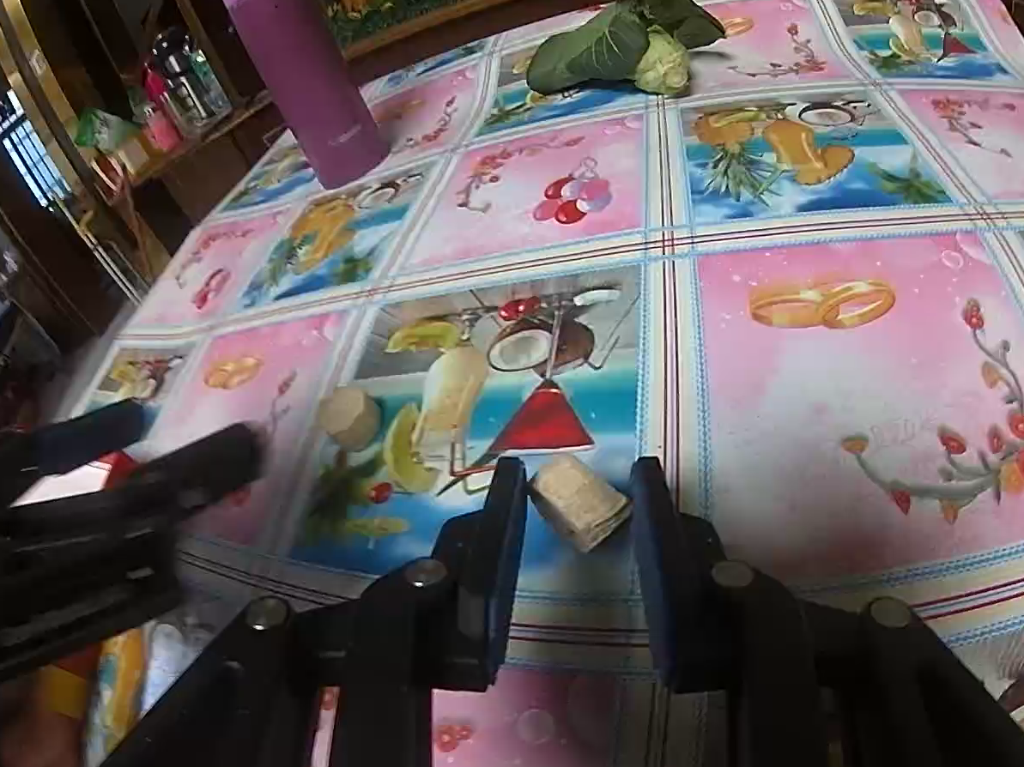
Given the pale tan fruit chunk and the leafy green veg, return the one closer to the camera.
Answer: the pale tan fruit chunk
Exceeds 0.7cm in width: the pale tan fruit chunk? Yes or no?
Answer: yes
Depth to the purple flask, please.
Answer: 30cm
